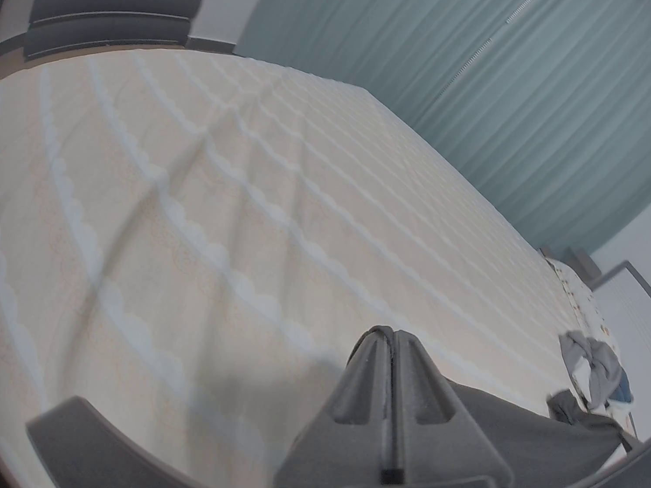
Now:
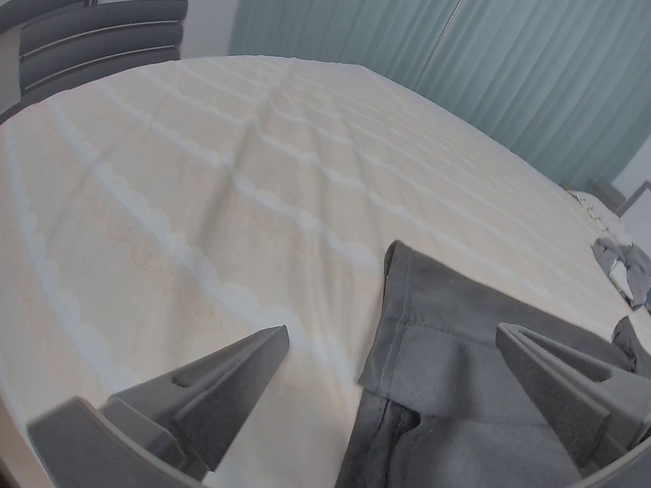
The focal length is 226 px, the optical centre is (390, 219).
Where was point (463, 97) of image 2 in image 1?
[463, 143]
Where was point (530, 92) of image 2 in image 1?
[531, 152]
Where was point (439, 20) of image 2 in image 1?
[457, 60]
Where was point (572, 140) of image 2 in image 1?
[562, 207]
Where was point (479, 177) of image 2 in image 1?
[457, 262]
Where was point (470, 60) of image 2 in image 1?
[478, 107]
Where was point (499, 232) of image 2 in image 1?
[461, 357]
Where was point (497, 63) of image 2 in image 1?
[504, 116]
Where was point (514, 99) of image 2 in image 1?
[513, 156]
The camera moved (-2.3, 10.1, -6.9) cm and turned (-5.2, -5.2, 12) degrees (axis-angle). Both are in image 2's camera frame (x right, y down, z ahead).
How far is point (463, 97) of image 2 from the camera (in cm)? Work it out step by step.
Match in image 1: (463, 143)
Lens distortion: too large to triangulate
Depth: about 134.7 cm
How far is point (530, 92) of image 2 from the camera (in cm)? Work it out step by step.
Match in image 1: (531, 152)
Lens distortion: too large to triangulate
Depth: about 122.1 cm
